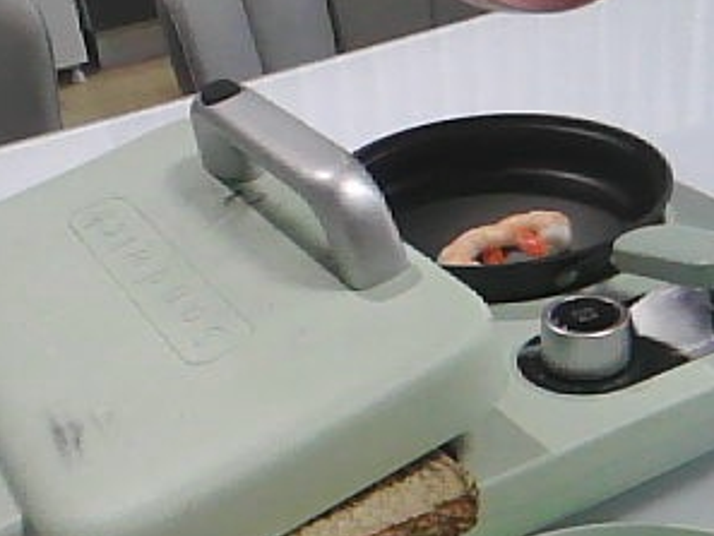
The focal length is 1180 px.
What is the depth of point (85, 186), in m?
0.520
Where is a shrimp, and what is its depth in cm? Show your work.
Position in the image: (534, 234)
Endpoints: (441, 250), (569, 227)
Size in the image = √((569 − 441)² + (250 − 227)²) = 130 px
Real size ≈ 5.9 cm
Distance from the camera = focal length × real size ÷ size in the image = 1180 × 5.9 ÷ 130 = 53.6 cm
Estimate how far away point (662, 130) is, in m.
0.776
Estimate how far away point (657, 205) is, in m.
0.525
